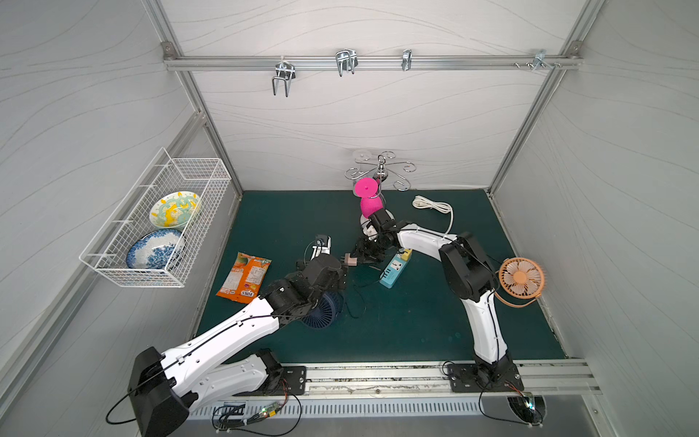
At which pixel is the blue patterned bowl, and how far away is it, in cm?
(157, 249), 64.2 cm
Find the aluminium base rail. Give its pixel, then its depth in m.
(324, 379), 0.764 m
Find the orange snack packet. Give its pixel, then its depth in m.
(246, 275), 0.935 m
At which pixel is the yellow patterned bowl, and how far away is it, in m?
(174, 210), 0.716 m
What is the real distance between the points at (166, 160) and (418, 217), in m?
0.920
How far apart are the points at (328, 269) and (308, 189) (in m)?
0.786
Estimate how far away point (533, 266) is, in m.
0.838
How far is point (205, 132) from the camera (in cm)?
99.8
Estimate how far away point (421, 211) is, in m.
1.150
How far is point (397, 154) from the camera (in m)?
0.971
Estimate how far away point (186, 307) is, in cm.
88.2
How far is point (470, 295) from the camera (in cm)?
57.3
